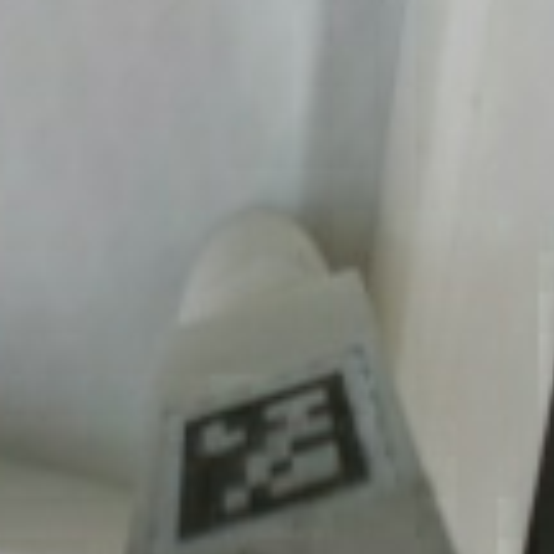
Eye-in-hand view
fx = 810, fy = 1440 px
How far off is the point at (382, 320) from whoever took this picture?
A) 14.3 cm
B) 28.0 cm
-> A)
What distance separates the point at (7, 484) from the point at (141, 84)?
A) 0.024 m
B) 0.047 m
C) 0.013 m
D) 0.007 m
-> B)
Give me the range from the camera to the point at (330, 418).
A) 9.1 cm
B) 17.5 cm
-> A)
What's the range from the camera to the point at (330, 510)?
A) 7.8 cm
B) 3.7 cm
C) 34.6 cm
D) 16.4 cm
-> A)
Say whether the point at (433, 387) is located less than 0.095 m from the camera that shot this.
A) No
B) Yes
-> A)
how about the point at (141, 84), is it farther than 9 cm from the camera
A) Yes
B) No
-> A)
